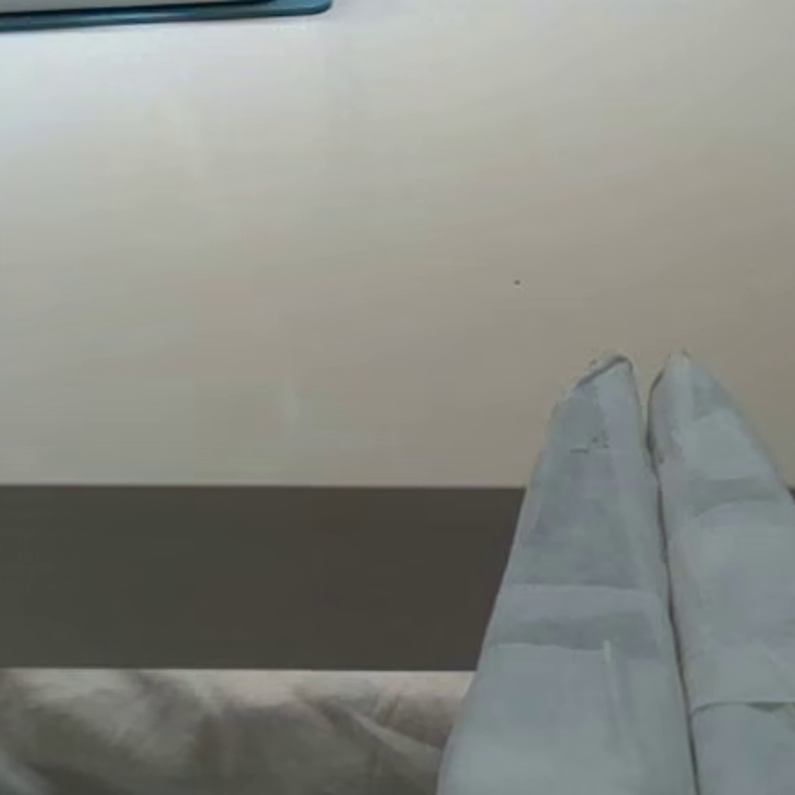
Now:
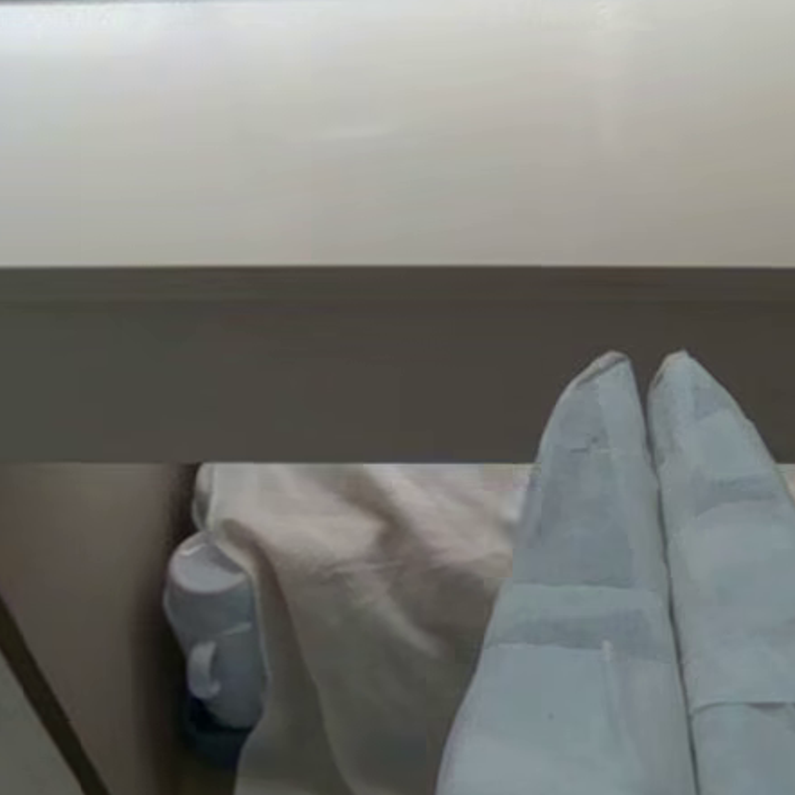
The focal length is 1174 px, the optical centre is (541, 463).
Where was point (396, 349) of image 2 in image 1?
out of view
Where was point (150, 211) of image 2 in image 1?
out of view
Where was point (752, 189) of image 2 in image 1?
[84, 369]
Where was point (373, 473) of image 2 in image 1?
out of view
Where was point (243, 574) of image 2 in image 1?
out of view
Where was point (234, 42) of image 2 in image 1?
out of view
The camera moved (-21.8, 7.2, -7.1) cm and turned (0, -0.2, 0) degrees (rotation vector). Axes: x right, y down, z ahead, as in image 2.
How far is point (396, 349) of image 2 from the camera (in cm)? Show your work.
Same point in image 1: out of view, so can't triangulate
Depth: about 42.7 cm
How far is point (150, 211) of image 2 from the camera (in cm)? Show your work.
Same point in image 1: out of view, so can't triangulate
Depth: about 42.6 cm
